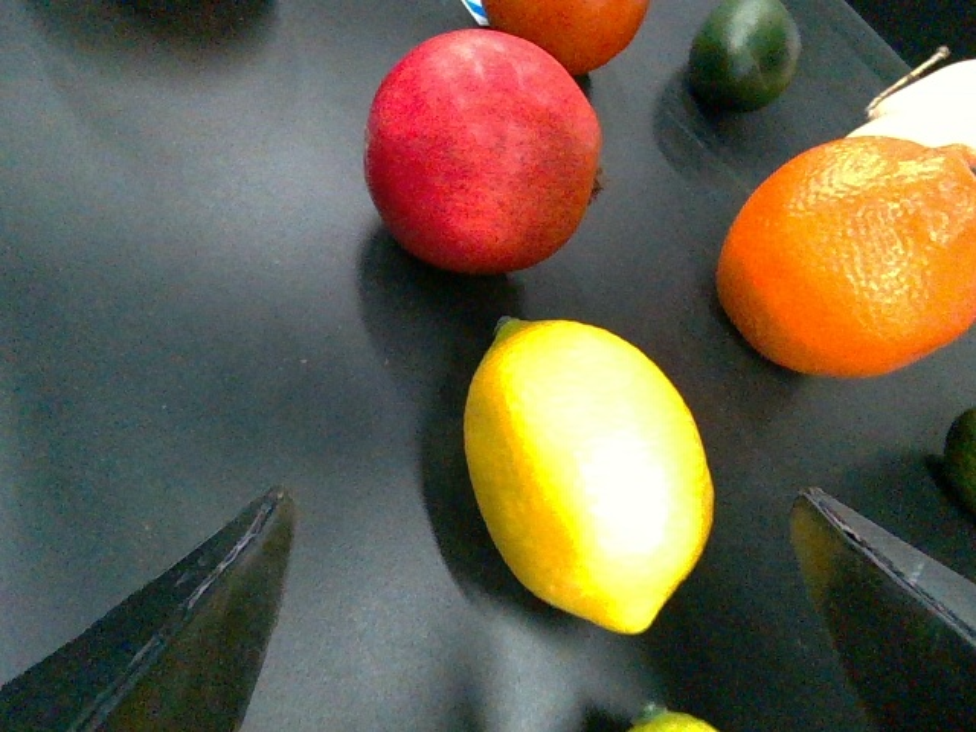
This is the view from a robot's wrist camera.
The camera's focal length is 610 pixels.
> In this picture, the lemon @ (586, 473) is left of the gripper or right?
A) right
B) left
A
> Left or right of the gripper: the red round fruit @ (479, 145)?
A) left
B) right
A
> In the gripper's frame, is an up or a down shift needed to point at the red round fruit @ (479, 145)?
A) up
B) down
A
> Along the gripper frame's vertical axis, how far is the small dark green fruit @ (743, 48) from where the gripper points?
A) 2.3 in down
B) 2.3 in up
B
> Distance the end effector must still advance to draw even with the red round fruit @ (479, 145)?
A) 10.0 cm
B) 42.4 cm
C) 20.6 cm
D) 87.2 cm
A
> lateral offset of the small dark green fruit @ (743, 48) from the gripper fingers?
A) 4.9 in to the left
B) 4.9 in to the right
B
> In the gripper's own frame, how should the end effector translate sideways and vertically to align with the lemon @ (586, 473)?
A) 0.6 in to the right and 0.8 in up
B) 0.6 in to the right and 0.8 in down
B
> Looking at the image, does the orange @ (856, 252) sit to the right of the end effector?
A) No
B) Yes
B
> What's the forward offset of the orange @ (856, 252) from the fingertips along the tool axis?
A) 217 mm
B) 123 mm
B
